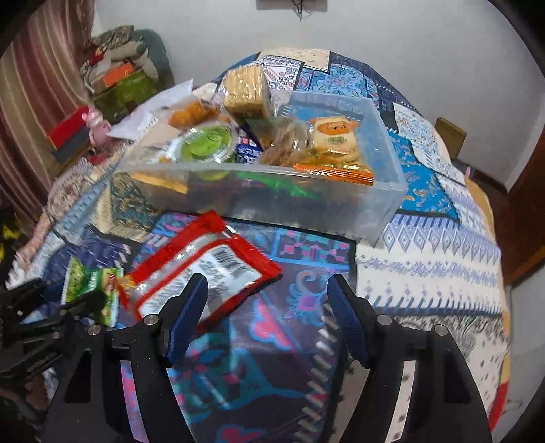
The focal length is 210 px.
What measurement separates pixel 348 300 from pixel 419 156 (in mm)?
302

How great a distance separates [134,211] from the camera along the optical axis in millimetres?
223

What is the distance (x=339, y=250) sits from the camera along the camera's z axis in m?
0.175

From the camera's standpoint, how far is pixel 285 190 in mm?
152

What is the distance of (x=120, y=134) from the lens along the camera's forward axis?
682 millimetres

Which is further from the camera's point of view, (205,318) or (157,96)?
(157,96)

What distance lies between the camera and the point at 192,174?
0.159 meters

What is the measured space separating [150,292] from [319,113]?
0.266 m

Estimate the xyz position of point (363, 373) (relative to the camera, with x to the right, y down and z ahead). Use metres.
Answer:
(0.067, 0.102, 0.108)

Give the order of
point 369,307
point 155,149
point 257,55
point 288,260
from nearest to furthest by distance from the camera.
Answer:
point 369,307
point 288,260
point 155,149
point 257,55

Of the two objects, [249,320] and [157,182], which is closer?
[249,320]

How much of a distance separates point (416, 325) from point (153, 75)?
1765 mm

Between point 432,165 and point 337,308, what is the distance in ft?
1.020

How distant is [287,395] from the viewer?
0.105m

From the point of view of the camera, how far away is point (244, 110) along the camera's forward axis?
0.575 ft

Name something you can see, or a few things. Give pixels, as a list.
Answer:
- red packet (201, 269)
- clear box (382, 191)

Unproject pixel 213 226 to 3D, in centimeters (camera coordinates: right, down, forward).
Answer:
(-4.6, 0.0, 17.8)

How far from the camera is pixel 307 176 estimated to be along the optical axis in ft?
0.439
